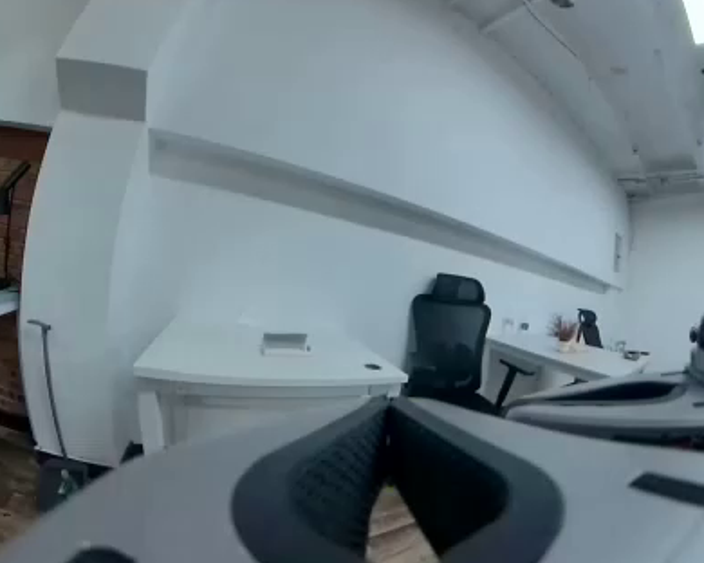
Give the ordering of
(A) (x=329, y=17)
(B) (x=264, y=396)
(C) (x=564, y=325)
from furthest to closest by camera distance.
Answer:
(C) (x=564, y=325)
(A) (x=329, y=17)
(B) (x=264, y=396)

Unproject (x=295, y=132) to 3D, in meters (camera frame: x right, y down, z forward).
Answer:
(-0.255, -0.626, 1.065)

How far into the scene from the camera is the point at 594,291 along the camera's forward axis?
2.755 metres

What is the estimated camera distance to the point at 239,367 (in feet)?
2.438

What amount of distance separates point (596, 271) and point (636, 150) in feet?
5.516

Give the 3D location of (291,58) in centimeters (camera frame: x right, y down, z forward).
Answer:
(-30.1, -98.3, 100.1)

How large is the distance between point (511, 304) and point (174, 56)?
2.555m

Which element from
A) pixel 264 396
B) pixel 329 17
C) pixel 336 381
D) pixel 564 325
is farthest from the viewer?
pixel 564 325

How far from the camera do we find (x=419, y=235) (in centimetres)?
154.4

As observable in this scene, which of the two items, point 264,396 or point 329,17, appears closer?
point 264,396

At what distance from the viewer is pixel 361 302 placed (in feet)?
4.741

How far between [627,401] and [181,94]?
4.460ft

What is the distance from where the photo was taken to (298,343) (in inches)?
38.05

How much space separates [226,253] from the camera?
1.165m

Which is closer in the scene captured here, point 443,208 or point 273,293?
point 273,293

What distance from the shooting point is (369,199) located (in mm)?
1395

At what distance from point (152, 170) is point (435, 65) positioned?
63.26 inches

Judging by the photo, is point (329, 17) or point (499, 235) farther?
point (499, 235)

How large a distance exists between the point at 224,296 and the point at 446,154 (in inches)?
54.00

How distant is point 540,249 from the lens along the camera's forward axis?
6.094ft

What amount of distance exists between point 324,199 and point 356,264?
0.368 m

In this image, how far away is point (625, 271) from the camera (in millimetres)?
3090

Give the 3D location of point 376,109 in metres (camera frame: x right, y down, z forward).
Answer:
(0.101, -0.852, 1.195)
